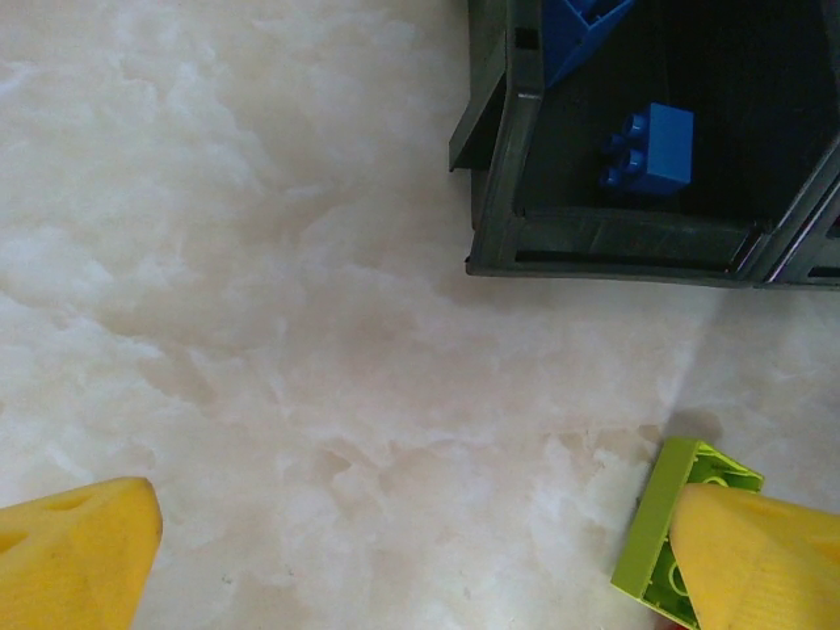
> Suppose you tipped the photo onto its side so its top edge faced right. Which of the blue lego at x=649, y=156 or the green lego at x=646, y=574 would sit nearer the right edge?
the blue lego
> If you read the photo like a line of Hebrew text, does the blue lego at x=649, y=156 come before or after the middle?
before
> From the camera's view, which side of the gripper is the green lego at x=646, y=574 not on, right or left?
left
